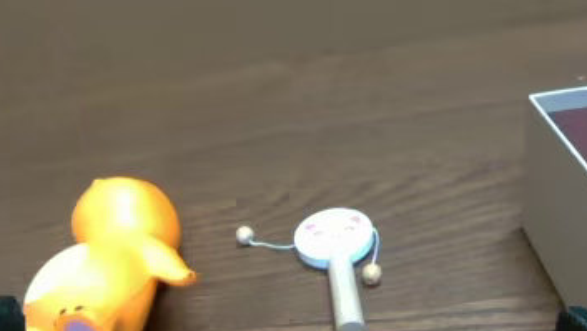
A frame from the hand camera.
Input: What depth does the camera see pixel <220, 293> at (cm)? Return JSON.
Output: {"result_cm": 33.3}
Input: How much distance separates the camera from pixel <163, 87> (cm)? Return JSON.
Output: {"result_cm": 60.2}
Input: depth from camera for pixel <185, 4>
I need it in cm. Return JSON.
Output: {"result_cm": 56.9}
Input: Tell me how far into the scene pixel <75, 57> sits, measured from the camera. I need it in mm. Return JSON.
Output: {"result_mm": 606}
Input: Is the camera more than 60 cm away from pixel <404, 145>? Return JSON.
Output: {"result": false}
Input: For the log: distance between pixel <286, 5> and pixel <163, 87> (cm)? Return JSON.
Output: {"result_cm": 16.5}
